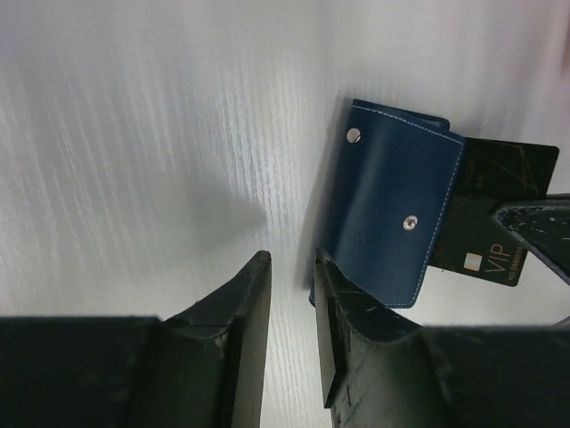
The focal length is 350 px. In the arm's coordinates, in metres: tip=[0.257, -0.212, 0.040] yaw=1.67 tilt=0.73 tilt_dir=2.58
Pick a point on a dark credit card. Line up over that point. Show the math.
Dark credit card: at (472, 214)
Spot straight below the gripper: (269, 241)
Error right in the image ≈ 0.117 m
Error up in the image ≈ 0.001 m
Image right, in the arm's axes = (cos(yaw), sin(yaw)) = (cos(1.67), sin(1.67)) = (-0.099, 0.995)
Image up, in the arm's axes = (-sin(yaw), cos(yaw)) = (-0.995, -0.099)
Move = error right × image right + error up × image up = 0.117 × (-0.099, 0.995) + 0.001 × (-0.995, -0.099) = (-0.013, 0.116) m
New position = tip + move = (0.257, -0.212) + (-0.013, 0.116) = (0.244, -0.096) m
Distance to move = √((-0.013)² + 0.116²) = 0.117 m
Lined up before the move (within 0.02 m)? 0.117 ≥ 0.02, so no
